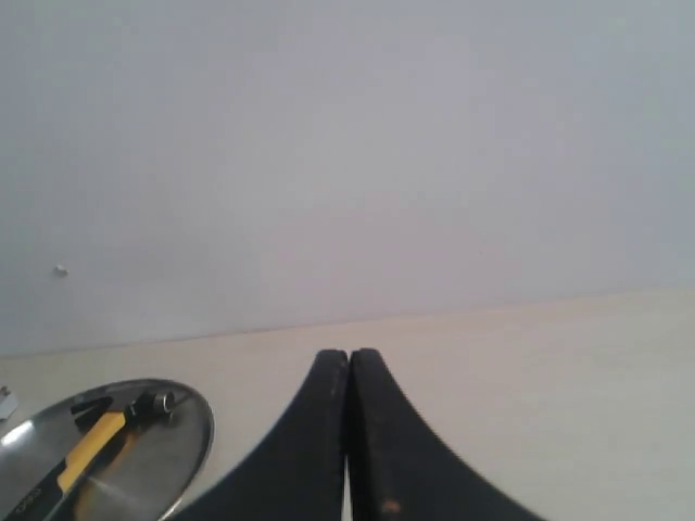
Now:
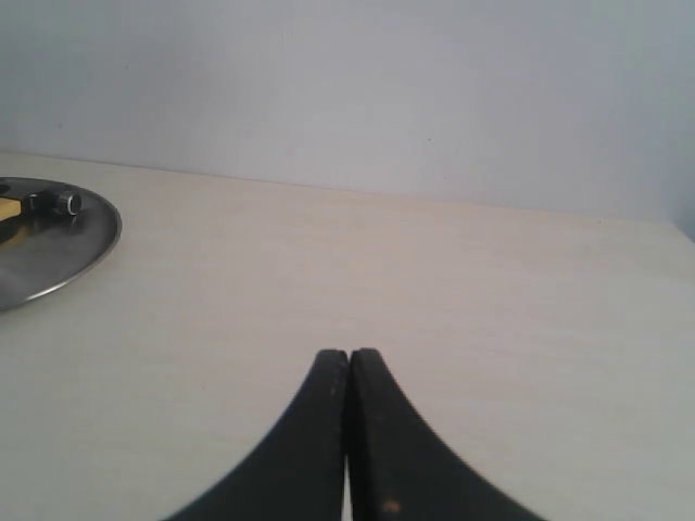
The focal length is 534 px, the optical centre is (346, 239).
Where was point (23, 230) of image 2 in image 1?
[129, 439]
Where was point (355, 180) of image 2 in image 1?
[416, 305]
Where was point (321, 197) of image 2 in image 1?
[388, 330]
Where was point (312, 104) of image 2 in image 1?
[359, 249]
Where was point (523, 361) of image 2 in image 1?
[632, 506]
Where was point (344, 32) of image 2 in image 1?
[373, 183]
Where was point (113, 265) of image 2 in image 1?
[214, 465]
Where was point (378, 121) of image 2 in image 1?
[424, 249]
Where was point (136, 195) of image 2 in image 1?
[220, 372]
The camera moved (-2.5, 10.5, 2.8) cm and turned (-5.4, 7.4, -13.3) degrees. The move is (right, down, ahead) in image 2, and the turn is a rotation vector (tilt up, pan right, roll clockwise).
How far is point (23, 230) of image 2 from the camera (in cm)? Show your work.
Match in image 1: (129, 439)
Lens distortion: small
Without the rotation = (129, 439) rotated by (5.4, -7.4, 13.3) degrees = (14, 330)
Parallax in y = 330 - 230 = 100 px
Pixels from centre = 330 - 239 = 91 px
Depth = (focal length * move down - pixels from centre * move ahead) / parallax = (534 * 10.5 - 91 * 2.8) / 100 = (5607 - 254.8) / 100 = 5352.2 / 100 = 53.5 cm
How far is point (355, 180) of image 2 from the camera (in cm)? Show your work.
Match in image 1: (416, 305)
Lens distortion: small
Without the rotation = (416, 305) rotated by (5.4, -7.4, 13.3) degrees = (336, 261)
Parallax in y = 261 - 180 = 81 px
Pixels from centre = 261 - 239 = 22 px
Depth = (focal length * move down - pixels from centre * move ahead) / parallax = (534 * 10.5 - 22 * 2.8) / 81 = (5607 - 61.6) / 81 = 5545.4 / 81 = 68.5 cm
